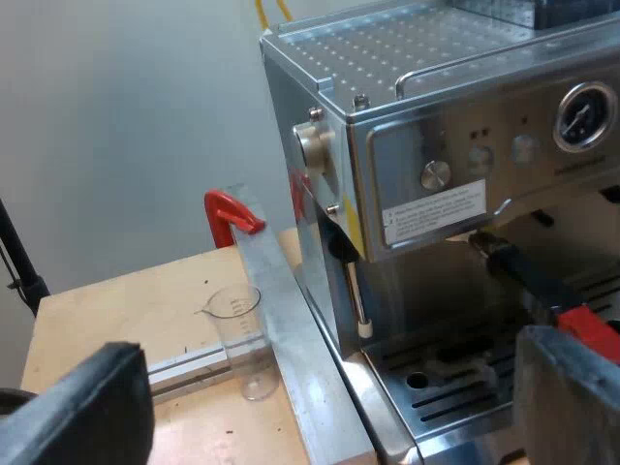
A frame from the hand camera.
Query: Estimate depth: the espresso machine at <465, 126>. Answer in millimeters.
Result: Close to 344mm.
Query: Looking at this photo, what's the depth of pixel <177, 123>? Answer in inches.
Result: It's roughly 50.2in from the lens.
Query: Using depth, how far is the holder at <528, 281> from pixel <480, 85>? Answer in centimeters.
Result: 12.8cm
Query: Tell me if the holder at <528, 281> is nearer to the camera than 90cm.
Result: yes
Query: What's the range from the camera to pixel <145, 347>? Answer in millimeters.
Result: Its depth is about 691mm.
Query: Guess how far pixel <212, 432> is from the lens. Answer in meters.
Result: Its depth is about 0.568m.
